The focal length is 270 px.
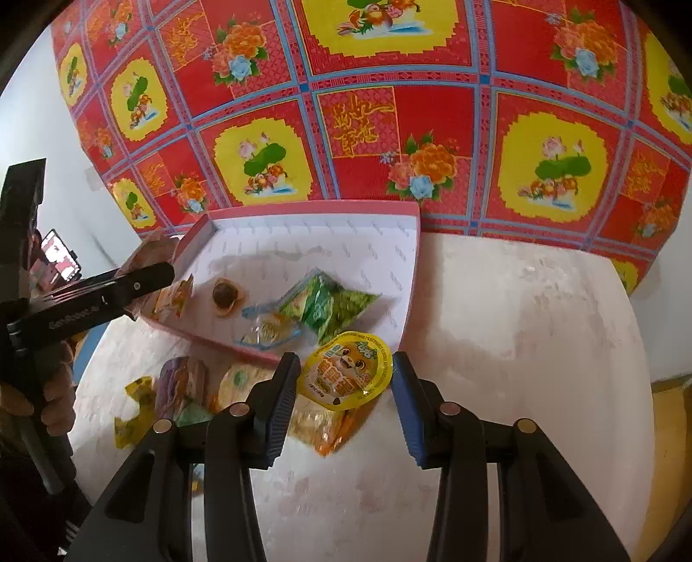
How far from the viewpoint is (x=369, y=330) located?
19.7 cm

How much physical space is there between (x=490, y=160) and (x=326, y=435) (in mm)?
246

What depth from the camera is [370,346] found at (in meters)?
0.117

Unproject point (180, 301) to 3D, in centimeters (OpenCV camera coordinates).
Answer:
(-17.1, 1.2, 23.4)

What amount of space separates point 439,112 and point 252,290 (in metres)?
0.232

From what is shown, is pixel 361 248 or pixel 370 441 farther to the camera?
pixel 361 248

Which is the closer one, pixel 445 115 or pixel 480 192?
pixel 445 115

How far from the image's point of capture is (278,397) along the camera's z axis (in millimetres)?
85

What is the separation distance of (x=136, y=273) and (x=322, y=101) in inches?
7.83

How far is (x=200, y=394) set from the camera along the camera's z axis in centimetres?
17.4

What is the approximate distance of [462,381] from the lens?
0.523 feet

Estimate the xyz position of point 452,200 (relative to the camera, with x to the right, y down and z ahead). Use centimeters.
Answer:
(10.2, -8.6, 23.3)

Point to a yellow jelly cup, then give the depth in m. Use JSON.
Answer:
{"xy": [346, 372], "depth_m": 0.112}

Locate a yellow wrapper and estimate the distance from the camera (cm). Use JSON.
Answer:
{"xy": [146, 417], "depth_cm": 16.1}

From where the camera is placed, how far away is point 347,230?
0.914 feet

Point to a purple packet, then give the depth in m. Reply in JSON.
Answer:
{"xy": [177, 381], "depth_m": 0.176}

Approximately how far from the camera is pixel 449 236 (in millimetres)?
252

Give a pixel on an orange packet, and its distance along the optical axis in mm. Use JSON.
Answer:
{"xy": [329, 428], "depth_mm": 142}

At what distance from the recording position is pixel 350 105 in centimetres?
18.4

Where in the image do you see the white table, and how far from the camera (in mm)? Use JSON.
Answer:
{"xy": [518, 324], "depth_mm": 175}

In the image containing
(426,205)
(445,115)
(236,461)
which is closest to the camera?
(236,461)

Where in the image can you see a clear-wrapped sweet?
(268, 328)

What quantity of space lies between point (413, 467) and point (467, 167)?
23.7 cm
